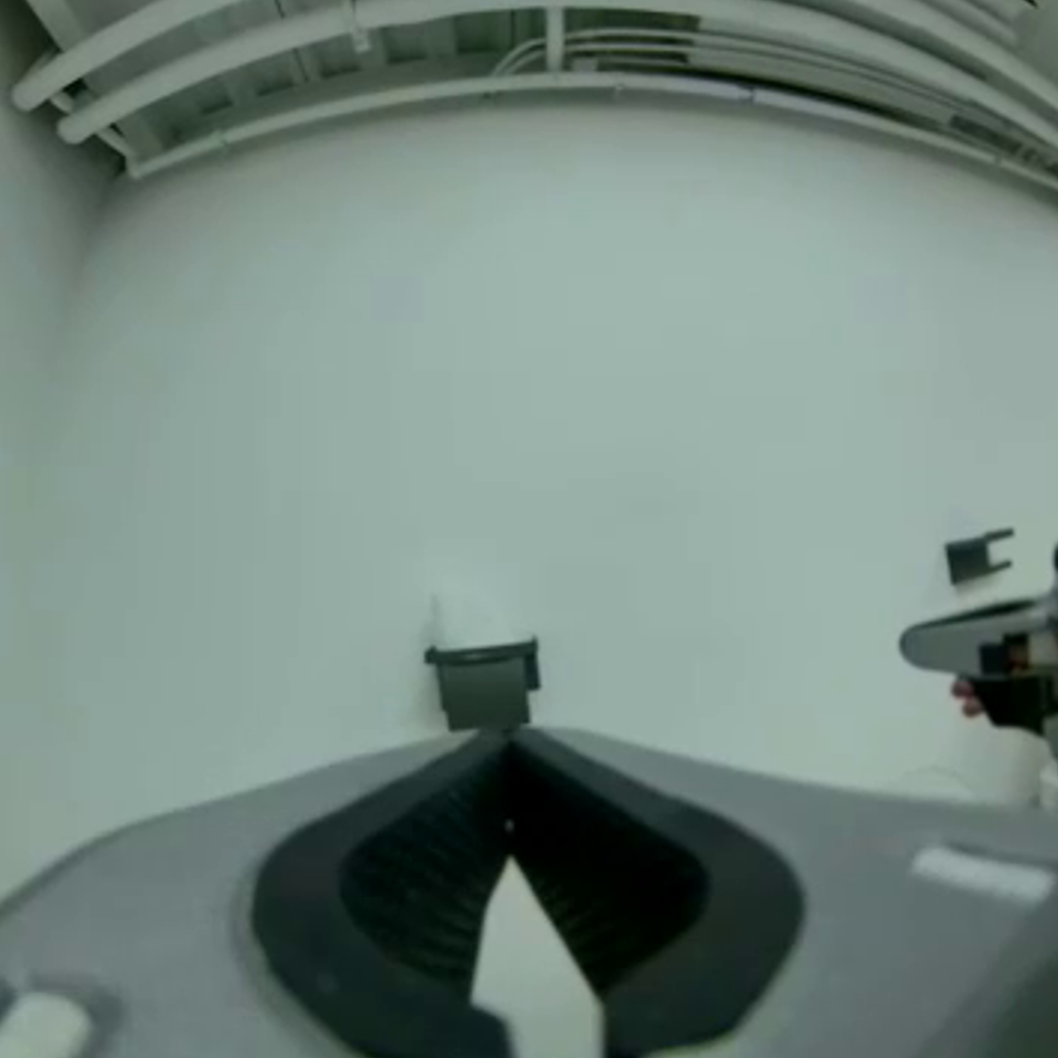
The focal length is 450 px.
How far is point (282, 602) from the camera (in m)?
0.853
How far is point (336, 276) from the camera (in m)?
1.022
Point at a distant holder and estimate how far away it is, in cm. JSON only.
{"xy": [485, 682], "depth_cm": 71.8}
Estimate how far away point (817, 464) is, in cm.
86.8
